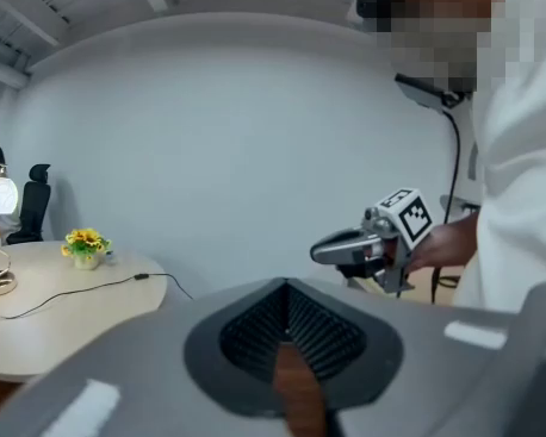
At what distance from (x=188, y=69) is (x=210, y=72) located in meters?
0.18

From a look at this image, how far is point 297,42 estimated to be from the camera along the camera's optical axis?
103.0cm

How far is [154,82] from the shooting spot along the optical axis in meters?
1.00

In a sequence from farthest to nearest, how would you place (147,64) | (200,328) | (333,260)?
(147,64), (333,260), (200,328)

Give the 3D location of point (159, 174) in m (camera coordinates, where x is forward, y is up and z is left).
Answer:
(1.136, 0.298, 0.823)

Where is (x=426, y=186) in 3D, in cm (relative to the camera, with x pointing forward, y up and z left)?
(134.1, 24.7, -140.4)

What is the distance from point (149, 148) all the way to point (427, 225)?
5.021 feet

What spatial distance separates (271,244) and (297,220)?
0.827 ft

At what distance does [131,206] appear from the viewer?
45.26 inches

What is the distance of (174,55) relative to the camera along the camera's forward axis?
0.97m

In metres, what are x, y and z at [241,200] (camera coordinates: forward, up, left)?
(1.219, 0.121, 0.218)

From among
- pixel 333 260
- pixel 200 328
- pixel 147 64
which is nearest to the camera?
pixel 200 328

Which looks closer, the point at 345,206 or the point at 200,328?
the point at 200,328

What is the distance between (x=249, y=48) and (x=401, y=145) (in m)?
1.49

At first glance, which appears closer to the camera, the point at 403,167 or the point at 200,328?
the point at 200,328

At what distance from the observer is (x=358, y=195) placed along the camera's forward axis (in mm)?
1291

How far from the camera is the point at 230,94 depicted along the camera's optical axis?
3.563 ft

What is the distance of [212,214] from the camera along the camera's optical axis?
1217 mm

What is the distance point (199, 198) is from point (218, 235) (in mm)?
292

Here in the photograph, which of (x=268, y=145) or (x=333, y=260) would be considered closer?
(x=333, y=260)

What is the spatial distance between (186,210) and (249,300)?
126.0cm

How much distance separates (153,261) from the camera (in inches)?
32.45

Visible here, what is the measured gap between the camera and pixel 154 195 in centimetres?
115.6
